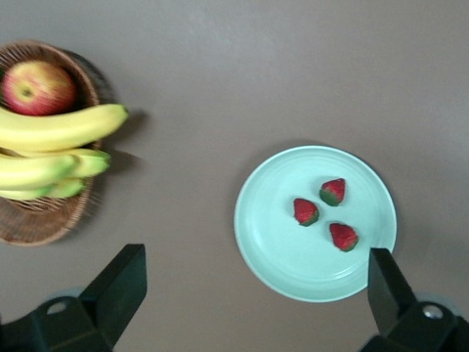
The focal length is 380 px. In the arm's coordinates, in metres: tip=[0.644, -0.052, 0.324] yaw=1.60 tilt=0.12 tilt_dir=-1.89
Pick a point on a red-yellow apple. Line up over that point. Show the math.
Red-yellow apple: at (37, 87)
Going straight down, the gripper lands at: (303, 162)
Gap right in the image ~ -0.312 m
Gap up in the image ~ 0.100 m
Image right, in the arm's axes = (cos(yaw), sin(yaw)) = (cos(1.60), sin(1.60)) = (-0.029, 1.000)
Image up, in the arm's axes = (-sin(yaw), cos(yaw)) = (-1.000, -0.029)
Move = gap right * image right + gap up * image up = -0.312 * (-0.029, 1.000) + 0.100 * (-1.000, -0.029) = (-0.091, -0.315) m
New position = tip + move = (0.644, -0.052) + (-0.091, -0.315) = (0.553, -0.367) m
Length of the move = sqrt((-0.091)**2 + (-0.315)**2) = 0.328 m
Lined up already (within 0.02 m)? 0.328 >= 0.02, so no
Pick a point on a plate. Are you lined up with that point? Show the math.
Plate: at (269, 247)
Going straight down, the gripper lands at: (303, 162)
Gap right in the image ~ -0.047 m
Gap up in the image ~ -0.113 m
Image right, in the arm's axes = (cos(yaw), sin(yaw)) = (cos(1.60), sin(1.60)) = (-0.029, 1.000)
Image up, in the arm's axes = (-sin(yaw), cos(yaw)) = (-1.000, -0.029)
Move = gap right * image right + gap up * image up = -0.047 * (-0.029, 1.000) + (-0.113) * (-1.000, -0.029) = (0.114, -0.044) m
New position = tip + move = (0.644, -0.052) + (0.114, -0.044) = (0.758, -0.096) m
Length of the move = sqrt(0.114**2 + (-0.044)**2) = 0.122 m
Lined up (within 0.02 m)? 0.122 >= 0.02, so no
